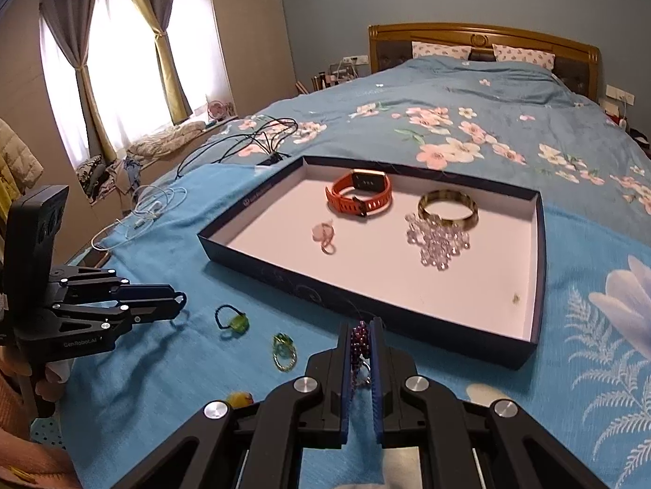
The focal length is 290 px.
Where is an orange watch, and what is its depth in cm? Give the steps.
Position in the image: (365, 180)
Edges: (332, 207), (388, 177)
Size in pixels = sqrt((388 - 332)**2 + (207 - 177)**2) = 64 px
Actual size ~ 7.1 cm
Distance from the camera = focal length * actual size / size in pixels = 290 * 7.1 / 64 = 32.2 cm
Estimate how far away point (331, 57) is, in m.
2.217
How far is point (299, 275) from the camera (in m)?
0.197
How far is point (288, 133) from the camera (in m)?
0.915
